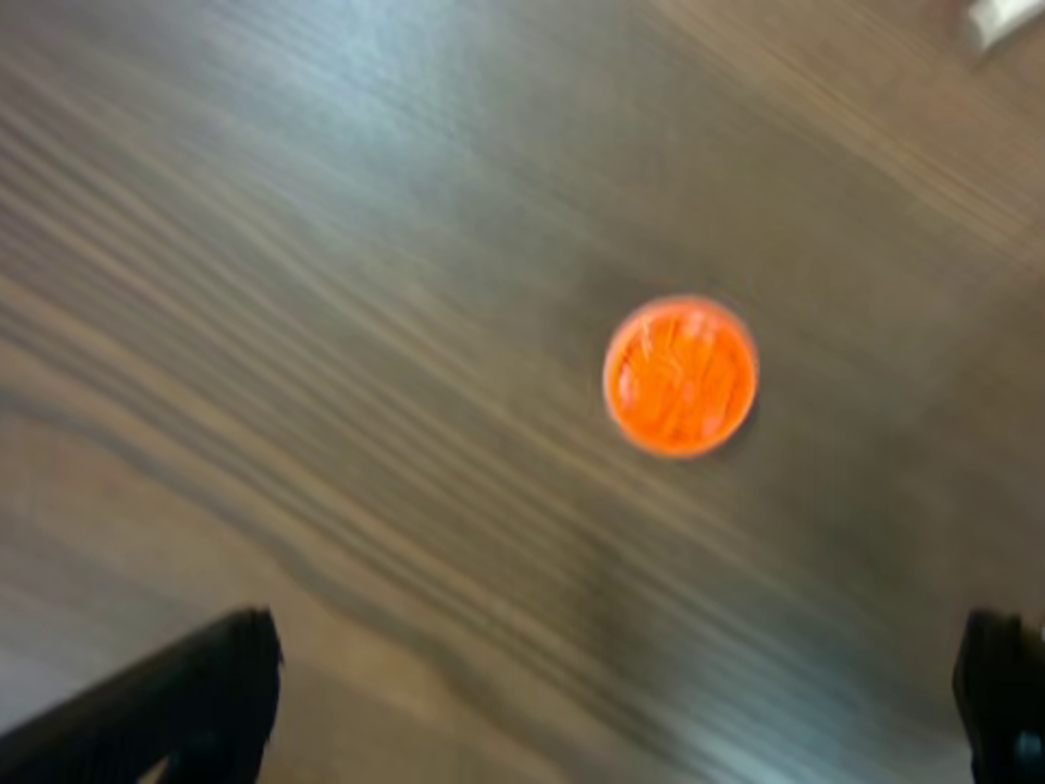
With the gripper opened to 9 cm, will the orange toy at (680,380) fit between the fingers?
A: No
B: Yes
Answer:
B
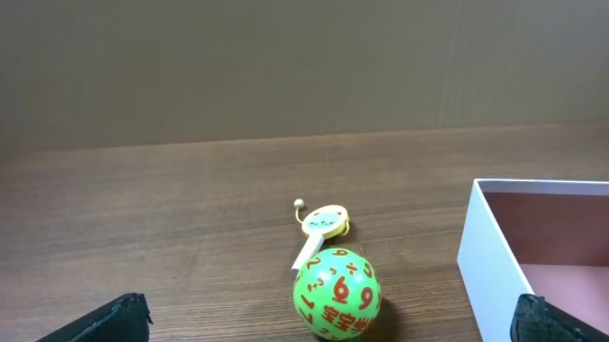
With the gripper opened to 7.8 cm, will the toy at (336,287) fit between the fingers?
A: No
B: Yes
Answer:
B
